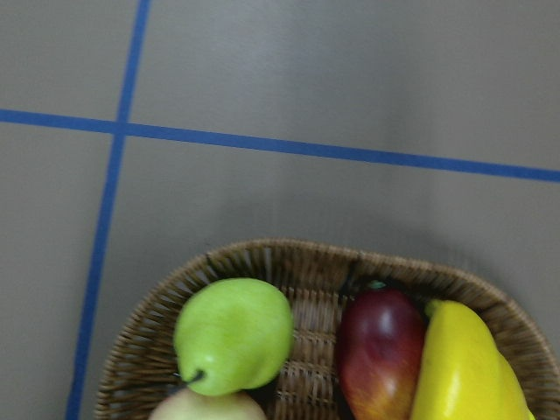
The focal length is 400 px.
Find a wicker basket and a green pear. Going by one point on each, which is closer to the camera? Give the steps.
Wicker basket: at (310, 271), depth ≈ 29.2 cm
Green pear: at (234, 327), depth ≈ 23.6 cm
Depths: 23.6 < 29.2
Closer: green pear
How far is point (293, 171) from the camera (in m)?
0.323
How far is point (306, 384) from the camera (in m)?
0.294
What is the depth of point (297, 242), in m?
0.273
